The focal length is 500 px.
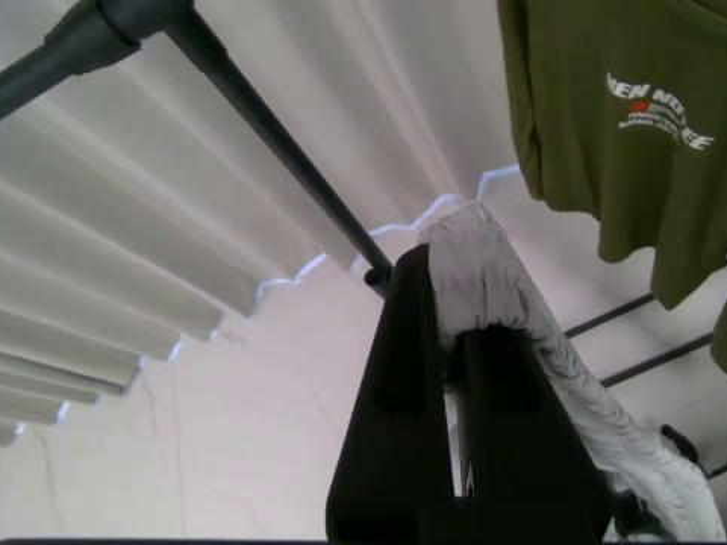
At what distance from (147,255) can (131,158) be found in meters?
0.295

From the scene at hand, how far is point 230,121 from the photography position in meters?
1.094

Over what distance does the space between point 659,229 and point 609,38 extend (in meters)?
0.312

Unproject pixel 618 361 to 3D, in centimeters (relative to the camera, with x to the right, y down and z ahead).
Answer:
(60.4, 21.0, 111.6)

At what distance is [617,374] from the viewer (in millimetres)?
1100

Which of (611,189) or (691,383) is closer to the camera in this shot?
(611,189)

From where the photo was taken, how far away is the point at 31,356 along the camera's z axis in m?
1.451

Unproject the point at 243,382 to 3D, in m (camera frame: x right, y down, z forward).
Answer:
(-0.373, 0.344, 1.558)

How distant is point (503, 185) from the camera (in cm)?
147.5

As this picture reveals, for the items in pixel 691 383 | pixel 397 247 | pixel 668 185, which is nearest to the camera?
pixel 668 185

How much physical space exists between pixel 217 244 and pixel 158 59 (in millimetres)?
589

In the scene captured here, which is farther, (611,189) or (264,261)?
(264,261)

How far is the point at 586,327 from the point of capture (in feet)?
3.842

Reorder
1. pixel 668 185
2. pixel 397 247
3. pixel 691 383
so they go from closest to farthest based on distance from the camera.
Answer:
pixel 668 185, pixel 691 383, pixel 397 247

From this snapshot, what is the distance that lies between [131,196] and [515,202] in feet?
3.382

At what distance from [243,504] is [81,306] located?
0.711 meters

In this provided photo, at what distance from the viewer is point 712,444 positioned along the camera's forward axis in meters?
0.971

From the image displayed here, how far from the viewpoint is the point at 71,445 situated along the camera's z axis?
1744 millimetres

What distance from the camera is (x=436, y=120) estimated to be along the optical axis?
121.6 centimetres

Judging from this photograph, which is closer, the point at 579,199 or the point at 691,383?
the point at 579,199

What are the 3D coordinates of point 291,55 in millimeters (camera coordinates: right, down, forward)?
(-147, -450, 1022)

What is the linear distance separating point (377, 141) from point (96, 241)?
2.441 ft

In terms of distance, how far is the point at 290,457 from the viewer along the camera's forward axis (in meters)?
1.374
